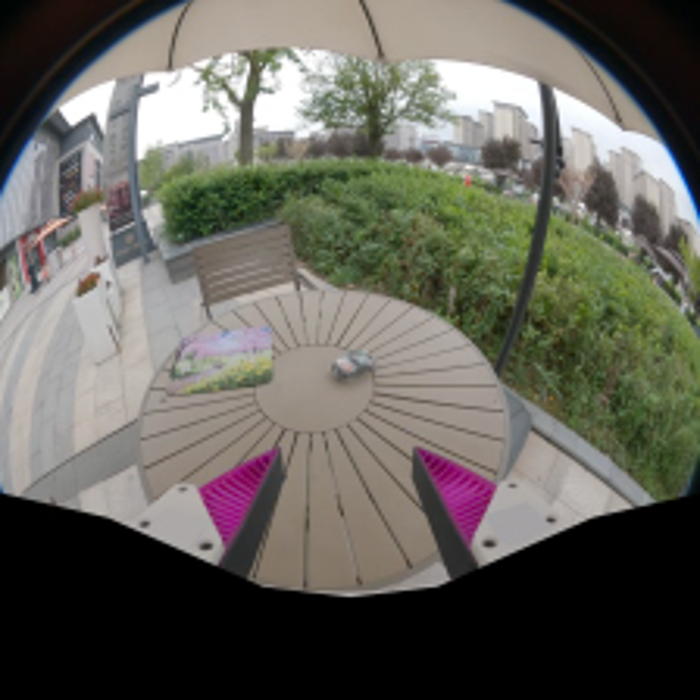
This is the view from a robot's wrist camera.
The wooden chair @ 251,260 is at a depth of 1.23 m.
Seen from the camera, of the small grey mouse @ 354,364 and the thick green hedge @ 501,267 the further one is the thick green hedge.
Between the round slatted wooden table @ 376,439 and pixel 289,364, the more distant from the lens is pixel 289,364.
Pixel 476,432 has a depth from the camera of 0.47 m.
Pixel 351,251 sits 2.64 m from the camera.
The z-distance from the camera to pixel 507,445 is 0.44 m.
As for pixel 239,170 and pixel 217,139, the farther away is pixel 217,139.
